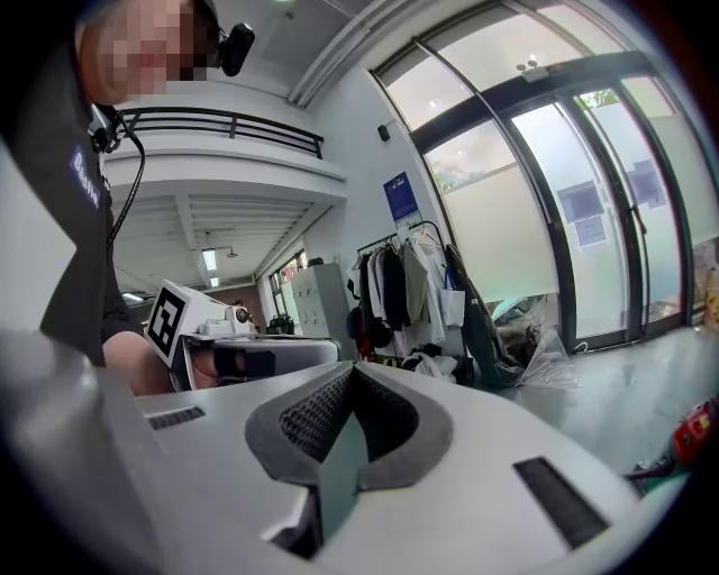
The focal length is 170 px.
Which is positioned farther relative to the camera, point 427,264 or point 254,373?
point 427,264

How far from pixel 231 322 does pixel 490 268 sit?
198.7cm

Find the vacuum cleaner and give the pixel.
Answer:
[697,432]

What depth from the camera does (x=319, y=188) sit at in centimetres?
192.4

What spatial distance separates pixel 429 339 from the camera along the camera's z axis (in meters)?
1.69

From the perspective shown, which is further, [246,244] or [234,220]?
[246,244]

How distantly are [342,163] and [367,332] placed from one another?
7.499 feet

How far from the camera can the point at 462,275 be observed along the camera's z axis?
3.822 feet

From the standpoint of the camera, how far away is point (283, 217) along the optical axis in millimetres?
2782

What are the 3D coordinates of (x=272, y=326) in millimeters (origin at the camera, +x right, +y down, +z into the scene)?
(-1719, 928, 3284)

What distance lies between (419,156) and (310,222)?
199.0 cm

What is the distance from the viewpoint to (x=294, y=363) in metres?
0.14

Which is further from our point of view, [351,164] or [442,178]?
[351,164]

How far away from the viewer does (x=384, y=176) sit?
1724mm

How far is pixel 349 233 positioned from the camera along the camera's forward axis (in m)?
2.26

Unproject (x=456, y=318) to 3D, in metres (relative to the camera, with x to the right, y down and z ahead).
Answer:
(0.737, 0.265, 1.110)

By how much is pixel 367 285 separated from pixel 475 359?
1.16 meters

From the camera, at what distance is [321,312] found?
227.3 cm
